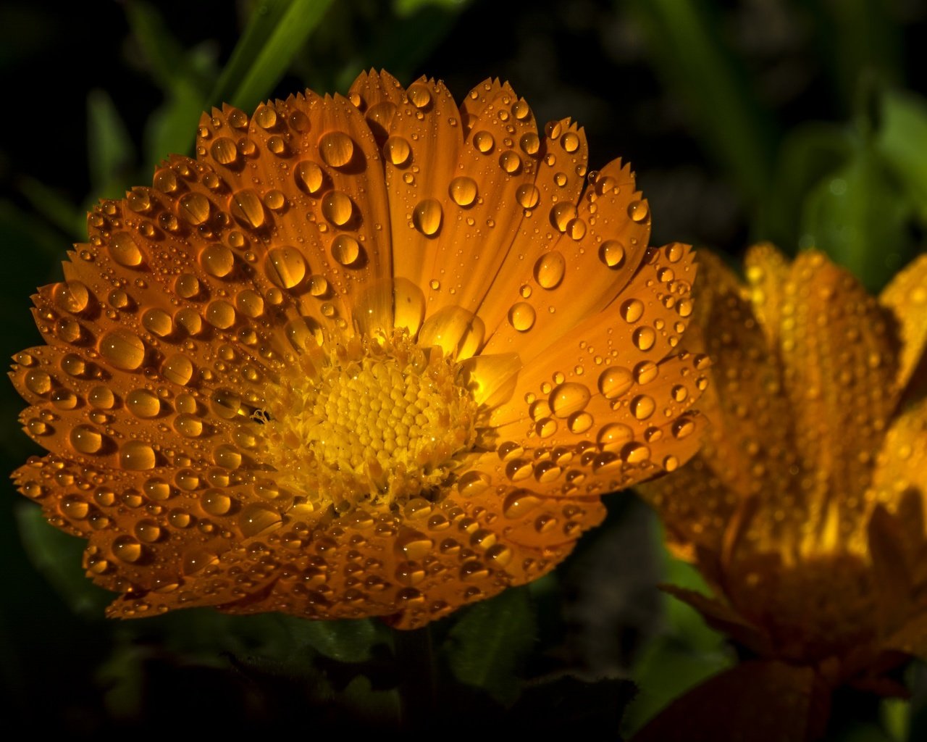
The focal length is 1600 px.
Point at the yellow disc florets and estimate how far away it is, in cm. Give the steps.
Location: (371, 423)
Edge pixels: (263, 436), (476, 408)
Size in pixels = sqrt((476 - 263)^2 + (436 - 408)^2) = 215 px
Physical size ≈ 1.7 cm
Depth = focal length * physical size / size in pixels = 1600 * 1.7 / 215 = 12.7 cm
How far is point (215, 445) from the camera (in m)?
0.118
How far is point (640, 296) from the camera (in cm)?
11.2
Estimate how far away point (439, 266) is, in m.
0.124
